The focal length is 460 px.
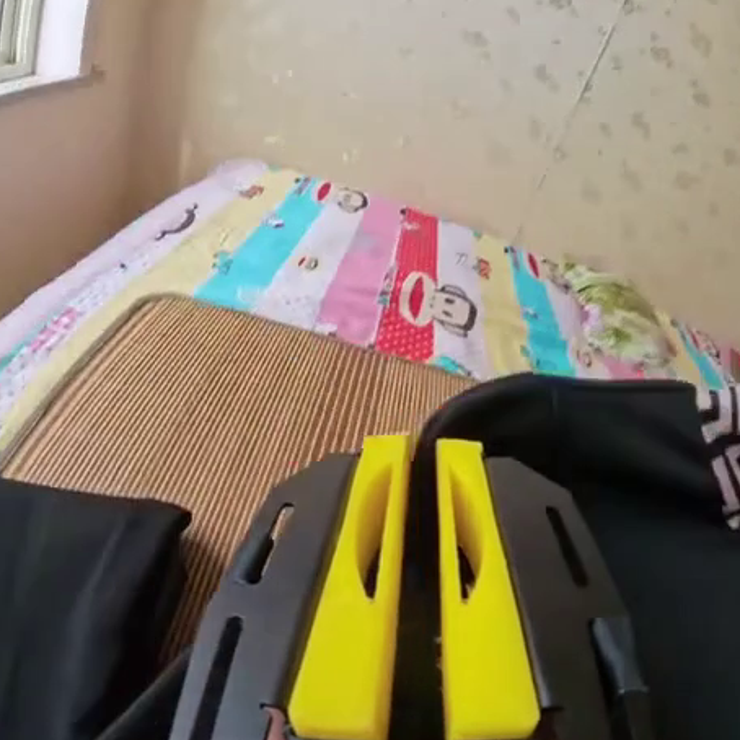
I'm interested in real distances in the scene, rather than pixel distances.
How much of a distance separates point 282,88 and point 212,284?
87.9cm

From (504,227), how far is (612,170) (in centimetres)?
38.6

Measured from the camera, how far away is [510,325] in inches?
39.64

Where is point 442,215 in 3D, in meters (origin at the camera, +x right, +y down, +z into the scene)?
(0.223, -0.499, 1.441)

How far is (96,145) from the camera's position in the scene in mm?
1303

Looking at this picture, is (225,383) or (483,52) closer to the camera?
(225,383)

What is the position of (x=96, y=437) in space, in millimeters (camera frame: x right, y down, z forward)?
(-351, 73, 532)

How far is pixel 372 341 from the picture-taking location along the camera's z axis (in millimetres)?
827

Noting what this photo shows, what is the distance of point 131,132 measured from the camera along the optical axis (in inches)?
57.07

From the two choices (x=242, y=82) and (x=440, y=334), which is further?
(x=242, y=82)

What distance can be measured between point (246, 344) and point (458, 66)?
106.7 centimetres

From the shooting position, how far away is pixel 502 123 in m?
1.25

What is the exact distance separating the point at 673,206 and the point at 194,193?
1.42 meters

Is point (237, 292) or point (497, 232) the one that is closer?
point (237, 292)

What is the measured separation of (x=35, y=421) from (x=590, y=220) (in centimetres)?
148.6

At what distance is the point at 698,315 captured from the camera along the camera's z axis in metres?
1.37

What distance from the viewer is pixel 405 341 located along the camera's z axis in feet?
2.78

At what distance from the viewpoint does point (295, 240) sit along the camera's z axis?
1.07 meters

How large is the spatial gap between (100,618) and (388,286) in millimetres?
833

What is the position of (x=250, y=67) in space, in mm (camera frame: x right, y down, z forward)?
(-400, -984, 1321)

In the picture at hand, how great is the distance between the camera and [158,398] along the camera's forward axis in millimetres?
607
